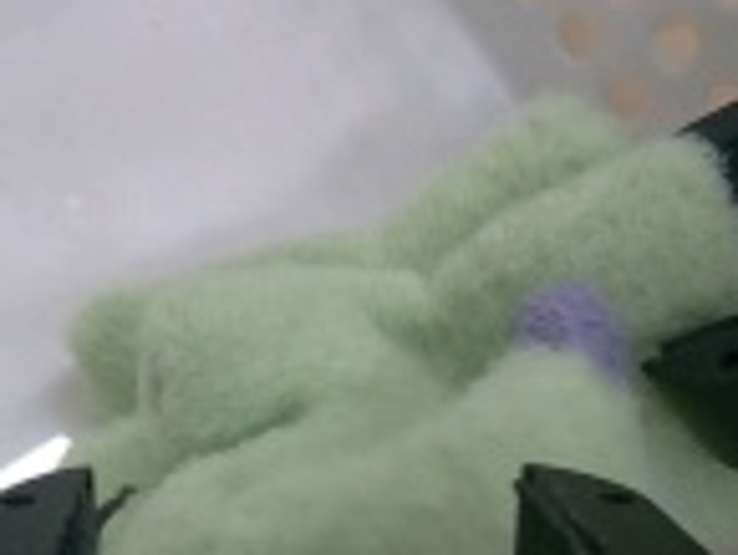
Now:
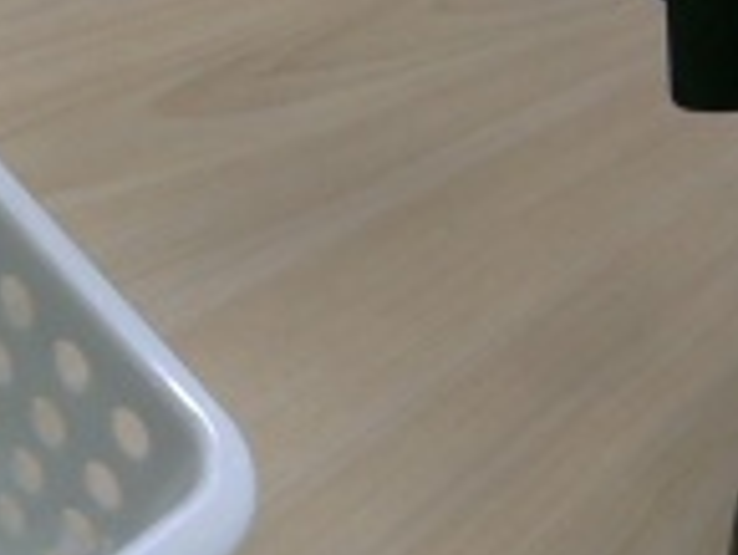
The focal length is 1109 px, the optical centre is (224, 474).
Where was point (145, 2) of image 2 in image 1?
out of view
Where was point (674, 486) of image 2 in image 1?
out of view
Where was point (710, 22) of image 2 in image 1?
moved
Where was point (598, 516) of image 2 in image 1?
out of view
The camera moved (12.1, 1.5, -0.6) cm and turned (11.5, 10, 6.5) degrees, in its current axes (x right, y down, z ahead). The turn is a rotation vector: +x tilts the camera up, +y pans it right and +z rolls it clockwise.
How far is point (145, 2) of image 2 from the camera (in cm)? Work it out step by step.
In image 1: out of view, so can't triangulate
Estimated depth ≈ 35.4 cm
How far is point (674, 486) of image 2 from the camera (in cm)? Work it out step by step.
In image 1: out of view, so can't triangulate
Estimated depth ≈ 31.5 cm
